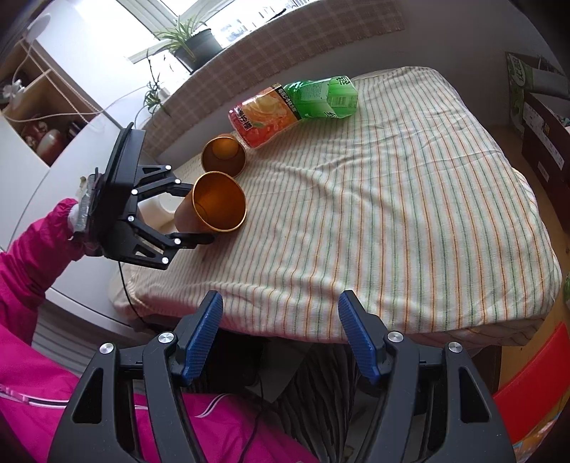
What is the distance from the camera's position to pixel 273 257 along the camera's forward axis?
20.2 cm

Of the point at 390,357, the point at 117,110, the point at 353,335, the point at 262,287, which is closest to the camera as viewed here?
the point at 390,357

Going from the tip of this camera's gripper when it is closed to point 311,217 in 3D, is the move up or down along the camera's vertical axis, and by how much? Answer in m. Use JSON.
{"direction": "up", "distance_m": 0.055}

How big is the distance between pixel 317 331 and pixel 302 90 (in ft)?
0.949

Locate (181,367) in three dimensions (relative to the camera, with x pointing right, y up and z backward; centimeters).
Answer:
(-3.5, -4.6, -6.2)

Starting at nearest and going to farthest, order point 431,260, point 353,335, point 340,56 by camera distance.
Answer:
point 353,335, point 431,260, point 340,56

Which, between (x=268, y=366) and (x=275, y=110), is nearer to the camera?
(x=275, y=110)

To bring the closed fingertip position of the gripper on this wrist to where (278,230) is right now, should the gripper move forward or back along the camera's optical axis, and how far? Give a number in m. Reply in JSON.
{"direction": "forward", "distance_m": 0.088}

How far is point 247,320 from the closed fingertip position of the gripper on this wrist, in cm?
7.2

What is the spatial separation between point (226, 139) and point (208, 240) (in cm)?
16.2

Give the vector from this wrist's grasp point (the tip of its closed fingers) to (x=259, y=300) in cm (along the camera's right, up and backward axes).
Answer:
(-1.9, -1.7, -5.0)

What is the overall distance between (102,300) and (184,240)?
59.8 centimetres

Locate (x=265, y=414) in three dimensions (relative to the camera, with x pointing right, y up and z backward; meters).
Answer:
(-0.025, -0.294, -0.277)

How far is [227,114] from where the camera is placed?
537 mm

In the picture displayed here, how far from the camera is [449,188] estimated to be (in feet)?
0.437

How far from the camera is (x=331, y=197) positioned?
0.643 ft

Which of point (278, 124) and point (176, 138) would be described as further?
point (176, 138)

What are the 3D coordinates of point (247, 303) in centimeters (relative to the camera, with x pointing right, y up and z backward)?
(-3.0, -5.8, -18.8)

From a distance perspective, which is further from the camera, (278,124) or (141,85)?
(141,85)

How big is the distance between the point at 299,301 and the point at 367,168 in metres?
0.136

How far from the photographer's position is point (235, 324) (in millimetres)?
195

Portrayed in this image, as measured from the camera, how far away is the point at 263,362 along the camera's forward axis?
0.649 meters

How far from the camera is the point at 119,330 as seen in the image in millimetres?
553

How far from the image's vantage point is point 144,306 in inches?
12.41

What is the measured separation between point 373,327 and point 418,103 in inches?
10.67

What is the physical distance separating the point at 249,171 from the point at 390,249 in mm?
241

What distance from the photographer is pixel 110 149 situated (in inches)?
22.42
